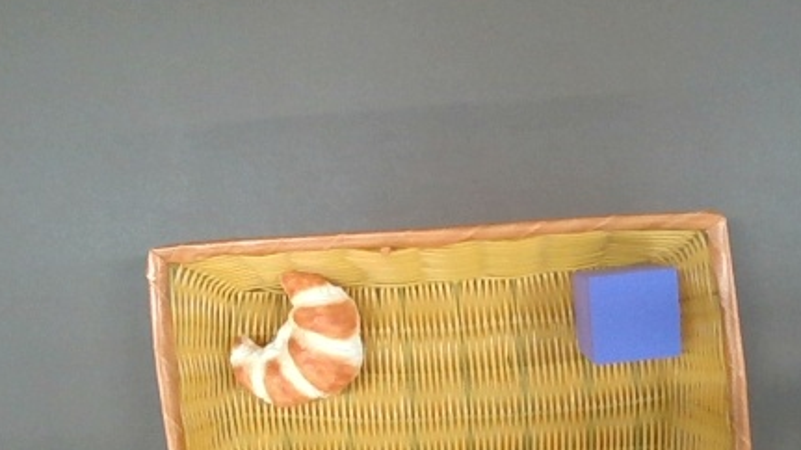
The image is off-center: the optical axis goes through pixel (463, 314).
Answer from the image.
With axes x right, y down, z forward, give the vector in cm that goes from the camera to the croissant.

(-11.0, 2.0, 50.3)

